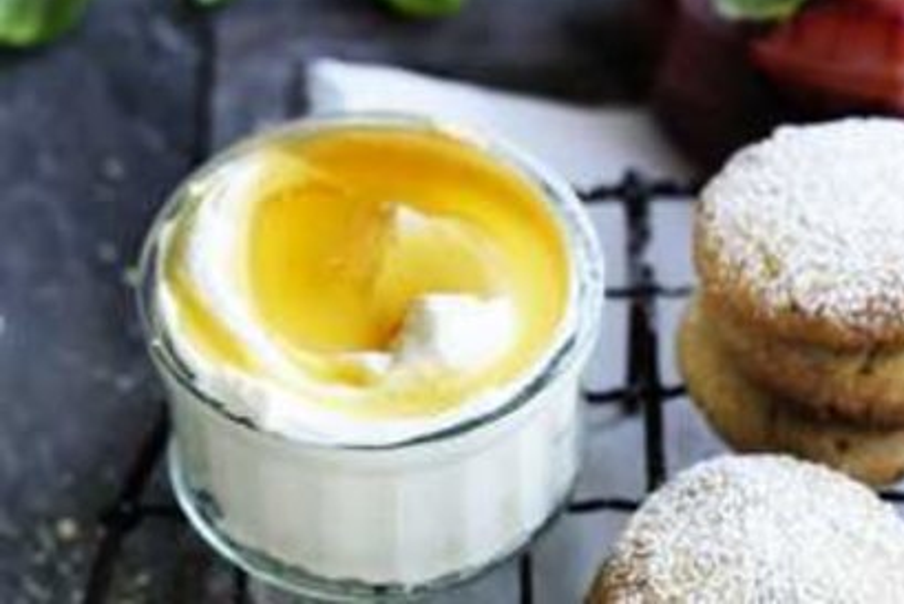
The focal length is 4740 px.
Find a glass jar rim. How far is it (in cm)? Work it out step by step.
Pixel: (469, 136)
Edge pixels: (138, 286), (602, 268)
Size in pixels = sqrt((602 - 138)**2 + (286 - 268)**2) = 464 px
Actual size ~ 7.3 cm
Depth = focal length * actual size / size in pixels = 4740 * 7.3 / 464 = 74.6 cm
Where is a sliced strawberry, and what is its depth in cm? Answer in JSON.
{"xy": [847, 58], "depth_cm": 81.3}
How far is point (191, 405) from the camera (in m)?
0.739
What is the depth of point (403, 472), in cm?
73.3
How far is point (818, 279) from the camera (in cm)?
74.3
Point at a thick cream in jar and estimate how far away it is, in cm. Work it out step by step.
Pixel: (372, 350)
Edge pixels: (363, 594), (381, 120)
Size in pixels = sqrt((381 - 363)**2 + (594 - 120)**2) = 474 px
Actual size ~ 7.4 cm
Depth = focal length * actual size / size in pixels = 4740 * 7.4 / 474 = 74.0 cm
